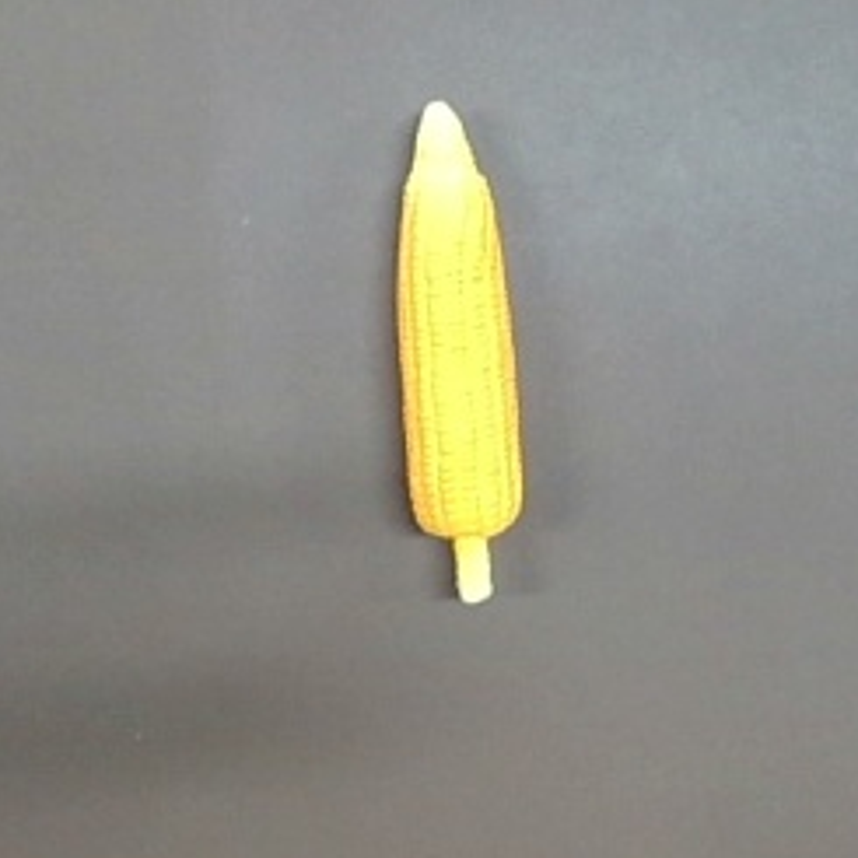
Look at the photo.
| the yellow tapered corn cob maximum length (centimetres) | 20.9 |
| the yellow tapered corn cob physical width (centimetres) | 4.6 |
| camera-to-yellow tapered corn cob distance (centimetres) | 55.1 |
